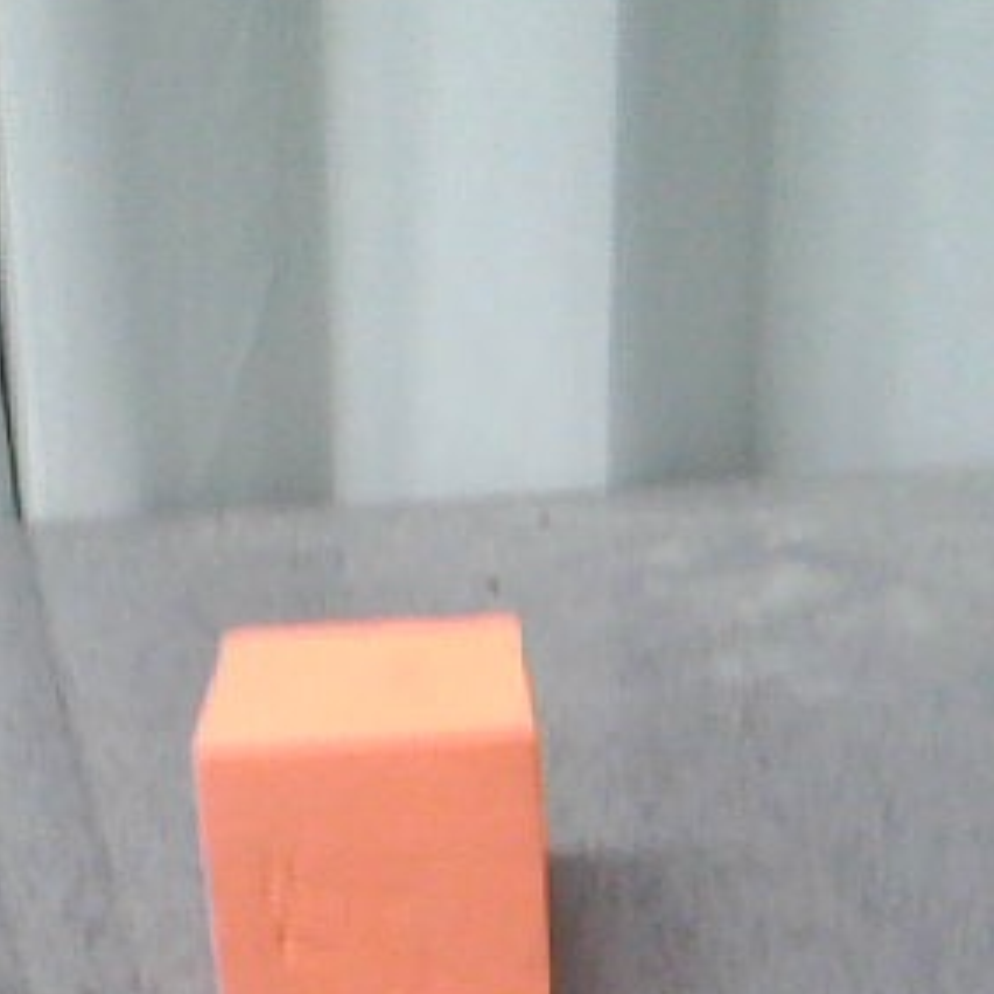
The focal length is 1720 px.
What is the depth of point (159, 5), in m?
0.60
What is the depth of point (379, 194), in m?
0.63
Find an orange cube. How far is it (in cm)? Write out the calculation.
Location: (372, 806)
Endpoints: (203, 845), (542, 824)
Size in the image = √((542 - 203)² + (845 - 824)²) = 340 px
Physical size ≈ 5.9 cm
Depth = focal length · physical size / size in the image = 1720 · 5.9 / 340 = 29.8 cm
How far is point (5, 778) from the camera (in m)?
0.45
